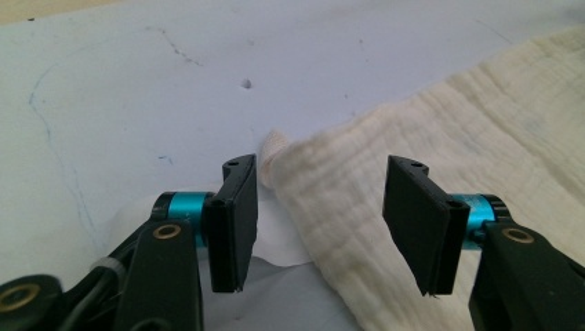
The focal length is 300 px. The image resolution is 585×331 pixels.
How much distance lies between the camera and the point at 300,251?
0.396 ft

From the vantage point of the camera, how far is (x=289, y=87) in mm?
164

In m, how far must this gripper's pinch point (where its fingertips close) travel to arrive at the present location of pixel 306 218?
0.021

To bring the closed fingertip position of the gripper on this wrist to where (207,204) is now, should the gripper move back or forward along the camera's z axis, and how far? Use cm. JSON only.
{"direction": "back", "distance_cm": 3.9}

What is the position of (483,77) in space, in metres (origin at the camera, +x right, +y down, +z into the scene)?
(0.124, -0.057, 0.194)

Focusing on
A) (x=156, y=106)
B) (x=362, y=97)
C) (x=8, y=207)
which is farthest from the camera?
(x=362, y=97)

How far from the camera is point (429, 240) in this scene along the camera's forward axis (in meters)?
0.074

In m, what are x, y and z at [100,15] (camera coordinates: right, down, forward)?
(-0.111, -0.086, 0.171)

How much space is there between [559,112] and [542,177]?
60 mm

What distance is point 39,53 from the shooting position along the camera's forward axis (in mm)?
152

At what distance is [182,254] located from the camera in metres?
0.062

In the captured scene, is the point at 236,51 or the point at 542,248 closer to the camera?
the point at 542,248

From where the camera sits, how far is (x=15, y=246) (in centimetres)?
10.7

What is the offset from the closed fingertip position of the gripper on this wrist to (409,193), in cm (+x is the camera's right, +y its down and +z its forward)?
(2.4, 0.1, -2.7)

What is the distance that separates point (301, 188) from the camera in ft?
0.443

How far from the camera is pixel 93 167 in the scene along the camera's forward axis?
126 millimetres

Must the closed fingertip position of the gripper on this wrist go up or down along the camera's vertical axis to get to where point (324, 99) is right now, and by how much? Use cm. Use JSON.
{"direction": "up", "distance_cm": 4.3}

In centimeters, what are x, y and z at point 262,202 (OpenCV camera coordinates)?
(-1.3, 1.6, 12.9)

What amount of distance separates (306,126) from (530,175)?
12.3cm

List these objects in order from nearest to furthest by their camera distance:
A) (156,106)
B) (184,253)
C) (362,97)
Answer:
1. (184,253)
2. (156,106)
3. (362,97)

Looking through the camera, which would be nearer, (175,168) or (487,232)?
(487,232)

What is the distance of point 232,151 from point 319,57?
0.084m

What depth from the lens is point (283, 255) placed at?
0.390 feet

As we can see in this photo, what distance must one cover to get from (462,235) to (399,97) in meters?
0.120

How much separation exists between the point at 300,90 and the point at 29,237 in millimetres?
133

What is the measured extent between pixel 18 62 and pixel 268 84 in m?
0.123

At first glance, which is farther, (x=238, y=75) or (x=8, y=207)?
(x=238, y=75)
